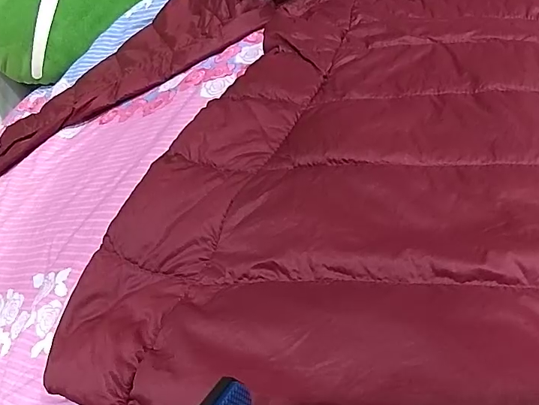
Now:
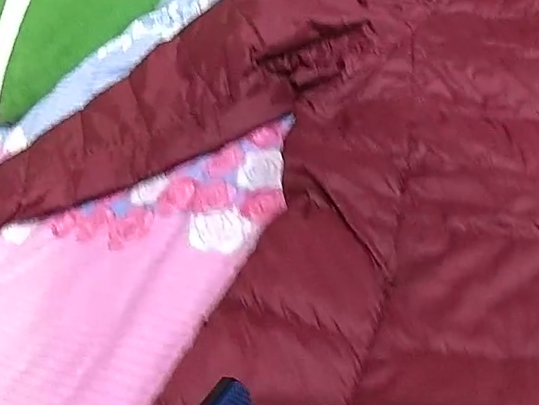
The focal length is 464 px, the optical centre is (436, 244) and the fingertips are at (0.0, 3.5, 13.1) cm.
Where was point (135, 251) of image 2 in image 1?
[162, 111]
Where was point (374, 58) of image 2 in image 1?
out of view
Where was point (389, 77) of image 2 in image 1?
out of view
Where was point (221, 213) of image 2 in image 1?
[223, 78]
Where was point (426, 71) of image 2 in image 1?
out of view
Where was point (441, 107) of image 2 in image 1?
out of view
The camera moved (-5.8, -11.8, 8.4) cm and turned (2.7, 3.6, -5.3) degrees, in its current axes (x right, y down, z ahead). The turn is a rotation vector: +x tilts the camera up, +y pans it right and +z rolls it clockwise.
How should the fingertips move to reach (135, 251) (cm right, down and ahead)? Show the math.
In image 1: (162, 111)
Lens distortion: too large to triangulate
Depth ≈ 23.1 cm
Right of the camera ≈ -17.7 cm
Down from the camera ≈ 0.4 cm
Offset = (right, down, depth) − fingertips = (-17.7, 0.4, 23.1) − (0.0, 3.5, 13.1) = (-17.7, -3.1, 10.0) cm
Would the fingertips close on that exact spot? no
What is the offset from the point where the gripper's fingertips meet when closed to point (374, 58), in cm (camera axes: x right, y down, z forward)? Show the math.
In image 1: out of view, so can't triangulate
Depth ≈ 31.3 cm
Right of the camera ≈ -4.5 cm
Down from the camera ≈ -13.3 cm
Offset = (right, down, depth) − fingertips = (-4.5, -13.3, 31.3) − (0.0, 3.5, 13.1) = (-4.5, -16.8, 18.2) cm
Would the fingertips close on that exact spot? no
